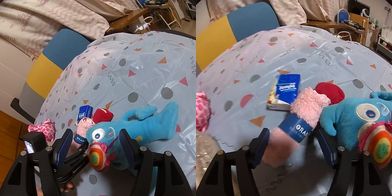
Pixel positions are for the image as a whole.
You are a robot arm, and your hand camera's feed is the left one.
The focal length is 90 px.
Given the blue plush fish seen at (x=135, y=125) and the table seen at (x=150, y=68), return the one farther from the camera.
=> Ranking the blue plush fish seen at (x=135, y=125) and the table seen at (x=150, y=68) by depth, the farther comes out as the table.
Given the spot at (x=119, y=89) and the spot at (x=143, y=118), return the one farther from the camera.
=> Ranking the spot at (x=119, y=89) and the spot at (x=143, y=118) by depth, the farther comes out as the spot at (x=119, y=89).
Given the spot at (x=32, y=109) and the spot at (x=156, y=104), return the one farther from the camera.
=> Ranking the spot at (x=32, y=109) and the spot at (x=156, y=104) by depth, the farther comes out as the spot at (x=32, y=109).
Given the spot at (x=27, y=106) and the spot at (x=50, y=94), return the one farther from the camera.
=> Ranking the spot at (x=27, y=106) and the spot at (x=50, y=94) by depth, the farther comes out as the spot at (x=27, y=106).
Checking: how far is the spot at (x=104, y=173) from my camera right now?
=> The spot at (x=104, y=173) sits 16.8 centimetres from the camera.
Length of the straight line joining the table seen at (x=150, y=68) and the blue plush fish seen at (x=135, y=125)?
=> The vector from the table seen at (x=150, y=68) to the blue plush fish seen at (x=135, y=125) has a length of 18.0 centimetres.
